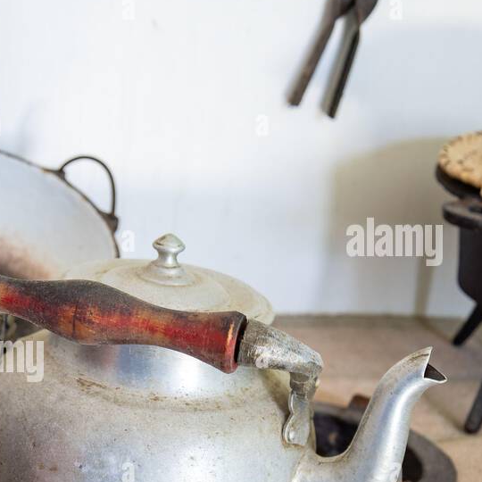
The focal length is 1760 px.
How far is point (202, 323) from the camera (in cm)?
90.4
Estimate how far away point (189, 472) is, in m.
0.945
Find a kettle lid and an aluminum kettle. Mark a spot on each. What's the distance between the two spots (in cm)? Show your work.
Kettle lid: at (177, 283), depth ≈ 97.4 cm
Aluminum kettle: at (159, 444), depth ≈ 94.6 cm
Gap across the image ≈ 8.9 cm
Depth gap = 97.4 − 94.6 = 2.8 cm
Total distance = √(gap across the image² + depth gap²) = √(8.9² + 2.8²) = 9.3 cm
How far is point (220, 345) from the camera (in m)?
0.900
